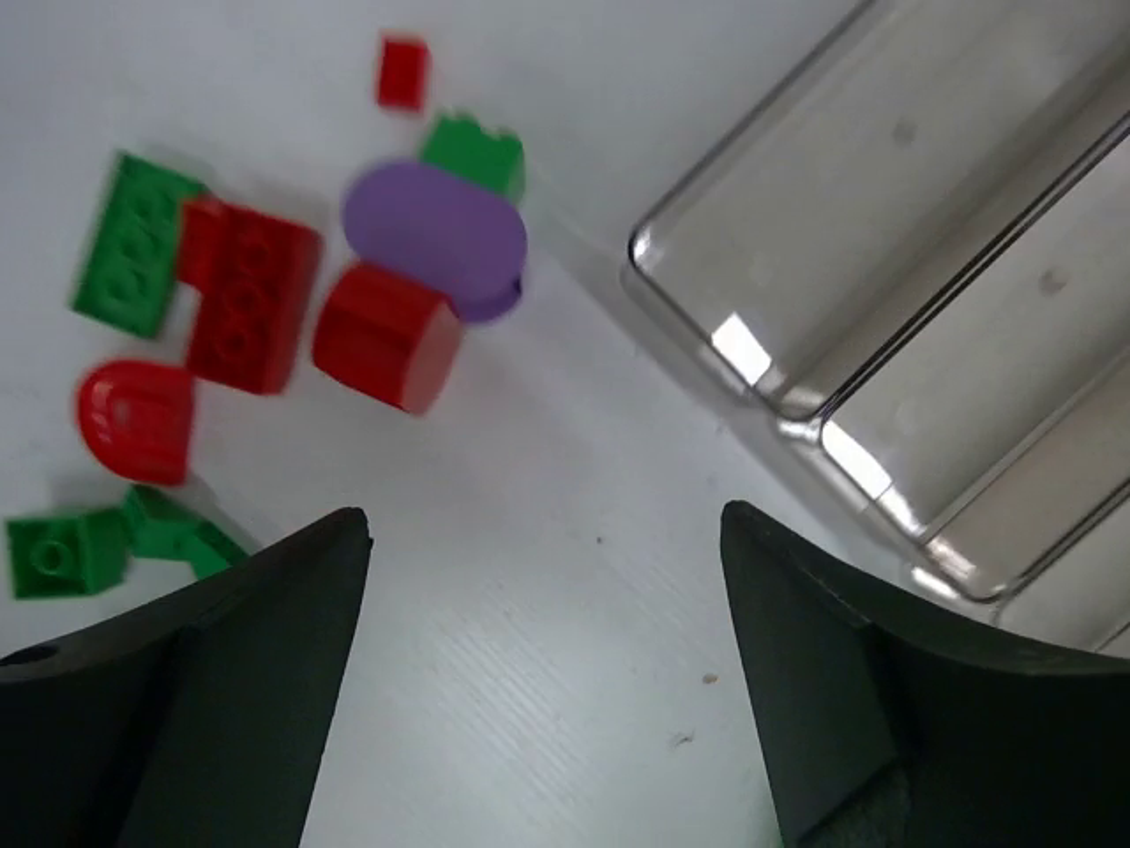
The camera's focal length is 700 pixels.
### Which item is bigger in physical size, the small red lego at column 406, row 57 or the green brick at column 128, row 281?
the green brick

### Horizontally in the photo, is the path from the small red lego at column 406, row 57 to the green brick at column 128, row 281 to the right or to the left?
left

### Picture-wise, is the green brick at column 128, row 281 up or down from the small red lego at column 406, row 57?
down

